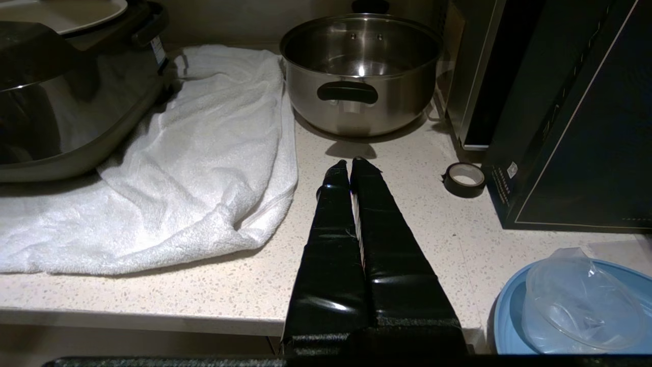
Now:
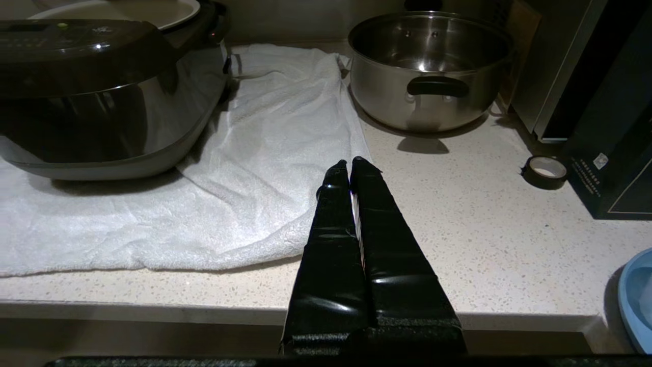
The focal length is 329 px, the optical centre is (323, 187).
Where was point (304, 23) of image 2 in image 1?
[255, 24]
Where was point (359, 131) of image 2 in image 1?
[291, 134]
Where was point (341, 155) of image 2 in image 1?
[266, 159]
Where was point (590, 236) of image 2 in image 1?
[494, 246]
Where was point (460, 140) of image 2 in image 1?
[390, 145]
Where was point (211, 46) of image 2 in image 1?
[140, 48]
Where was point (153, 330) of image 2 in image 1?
[48, 334]
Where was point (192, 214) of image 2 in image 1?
[101, 218]
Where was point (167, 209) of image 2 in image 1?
[77, 212]
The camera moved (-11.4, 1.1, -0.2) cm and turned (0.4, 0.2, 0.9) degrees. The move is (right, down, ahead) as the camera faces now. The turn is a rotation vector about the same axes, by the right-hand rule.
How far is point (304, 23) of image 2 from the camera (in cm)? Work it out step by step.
Match in image 1: (255, 24)
Lens distortion: small
Corrected for the turn = (255, 24) rotated by (-0.4, -0.2, -0.9) degrees = (252, 28)
Shift in x = 252 - 304 = -52 px
Pixels from centre = 252 - 323 = -71 px
Depth = (focal length · move right - pixels from centre · move ahead) / shift = (329 · (-11.4) - (-71) · (-0.2)) / (-52) = (-3750.6 - 14.2) / (-52) = -3764.8 / (-52) = 72.4 cm
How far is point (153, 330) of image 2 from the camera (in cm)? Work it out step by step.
Match in image 1: (48, 334)
Lens distortion: small
Corrected for the turn = (48, 334) rotated by (-0.4, -0.2, -0.9) degrees = (48, 342)
Shift in x = 48 - 153 = -105 px
Pixels from centre = 48 - 323 = -275 px
Depth = (focal length · move right - pixels from centre · move ahead) / shift = (329 · (-11.4) - (-275) · (-0.2)) / (-105) = (-3750.6 - 55) / (-105) = -3805.6 / (-105) = 36.2 cm
